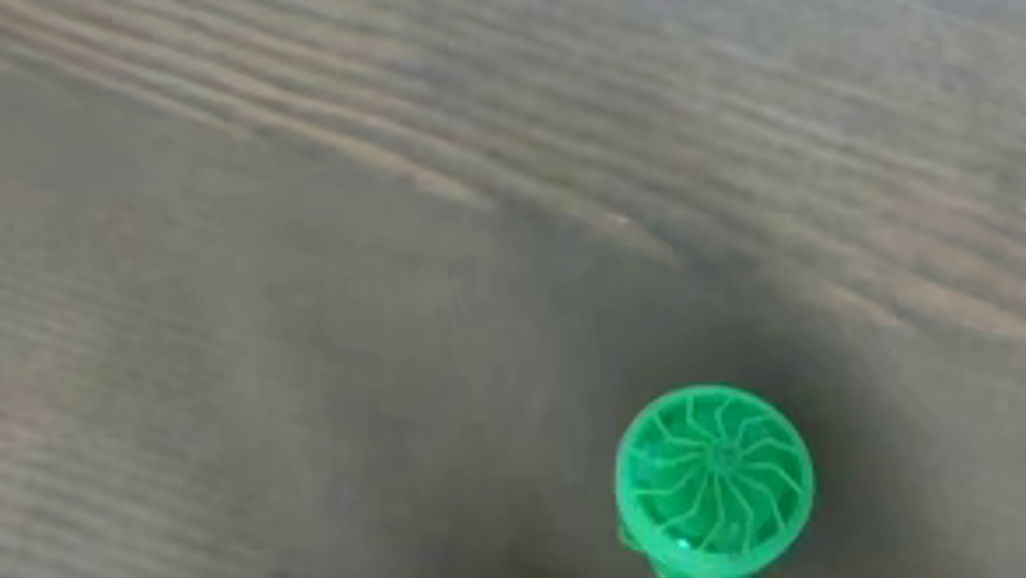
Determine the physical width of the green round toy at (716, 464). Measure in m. 0.051 m or so.
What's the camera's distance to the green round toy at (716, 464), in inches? Close to 11.6 in.
